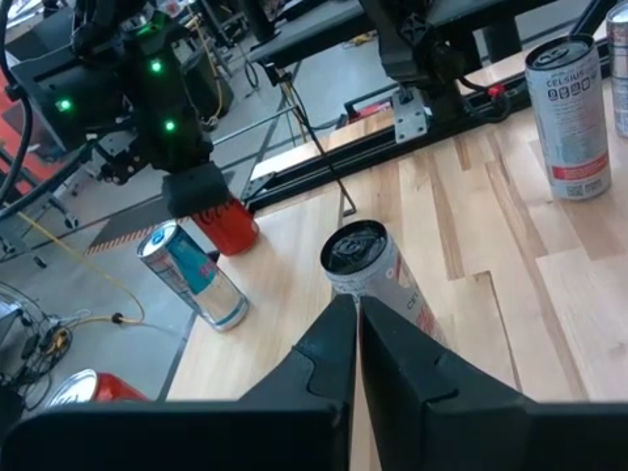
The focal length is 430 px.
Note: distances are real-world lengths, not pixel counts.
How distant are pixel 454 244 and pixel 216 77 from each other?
4525mm

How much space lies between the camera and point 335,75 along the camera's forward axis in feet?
11.779

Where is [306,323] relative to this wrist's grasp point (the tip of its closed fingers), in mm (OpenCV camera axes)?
(-19, 72, 333)

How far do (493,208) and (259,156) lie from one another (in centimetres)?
300.7

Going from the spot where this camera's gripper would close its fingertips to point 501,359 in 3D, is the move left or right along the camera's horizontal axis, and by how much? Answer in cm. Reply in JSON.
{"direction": "right", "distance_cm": 14.9}

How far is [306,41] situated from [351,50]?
310.9cm

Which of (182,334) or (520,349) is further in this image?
(182,334)

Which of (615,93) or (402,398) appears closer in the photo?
(402,398)

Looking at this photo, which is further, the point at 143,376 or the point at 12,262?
the point at 12,262

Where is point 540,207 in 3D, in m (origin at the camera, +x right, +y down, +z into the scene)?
(0.248, -0.031, 0.458)

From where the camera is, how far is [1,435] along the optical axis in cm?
208.3

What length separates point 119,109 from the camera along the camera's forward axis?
38.1 centimetres

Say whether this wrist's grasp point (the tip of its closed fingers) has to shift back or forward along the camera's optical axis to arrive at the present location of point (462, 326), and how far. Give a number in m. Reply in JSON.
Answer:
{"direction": "forward", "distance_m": 0.290}

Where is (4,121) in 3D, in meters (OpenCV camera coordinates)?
(-3.279, -1.212, 4.479)

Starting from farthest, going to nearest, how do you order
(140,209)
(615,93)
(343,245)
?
(140,209) → (615,93) → (343,245)

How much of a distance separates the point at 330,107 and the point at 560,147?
9.382 ft

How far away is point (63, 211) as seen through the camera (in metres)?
4.335

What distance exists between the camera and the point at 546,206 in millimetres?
456

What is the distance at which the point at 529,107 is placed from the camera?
60.1 centimetres

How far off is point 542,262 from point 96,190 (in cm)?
521.4

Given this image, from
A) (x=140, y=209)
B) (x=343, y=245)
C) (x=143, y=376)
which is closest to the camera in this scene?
(x=343, y=245)

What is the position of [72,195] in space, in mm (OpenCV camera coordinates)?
(-2947, -486, 5168)

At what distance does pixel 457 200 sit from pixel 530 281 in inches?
6.38

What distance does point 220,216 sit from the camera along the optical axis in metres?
0.574

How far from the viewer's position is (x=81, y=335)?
2.652m

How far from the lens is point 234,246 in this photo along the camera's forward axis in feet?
1.984

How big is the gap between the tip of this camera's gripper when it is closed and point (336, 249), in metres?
0.213
